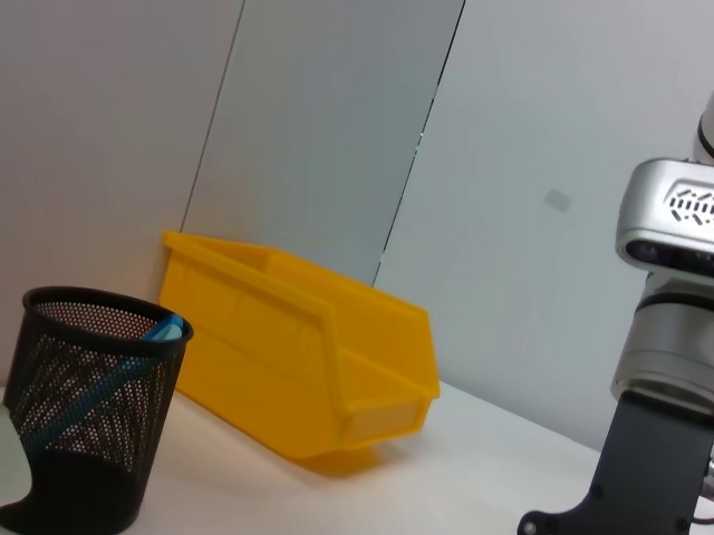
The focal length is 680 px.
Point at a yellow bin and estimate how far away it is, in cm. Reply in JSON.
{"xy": [301, 362], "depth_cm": 46.9}
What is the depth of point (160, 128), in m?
0.513
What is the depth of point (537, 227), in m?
0.832
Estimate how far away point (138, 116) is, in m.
0.494
